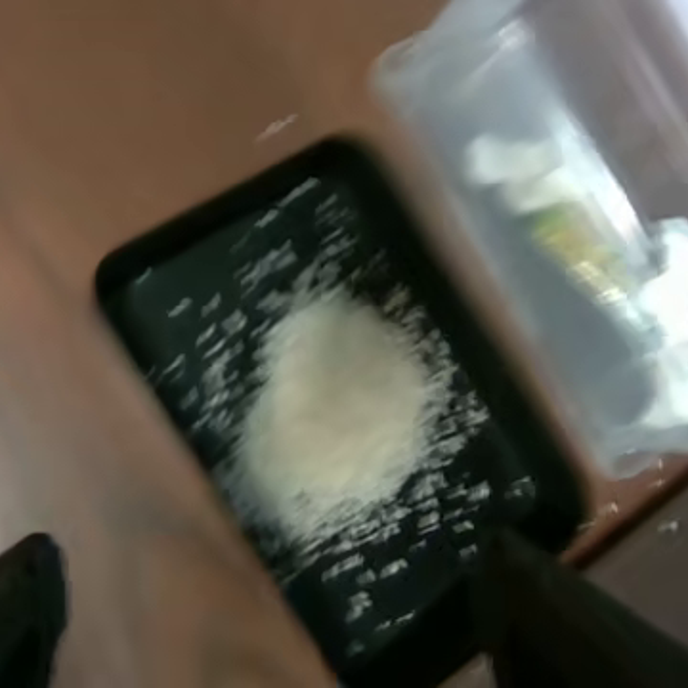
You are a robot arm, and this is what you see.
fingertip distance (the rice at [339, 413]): 272 millimeters
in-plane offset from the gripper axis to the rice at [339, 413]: 43 millimeters to the right, 124 millimeters down
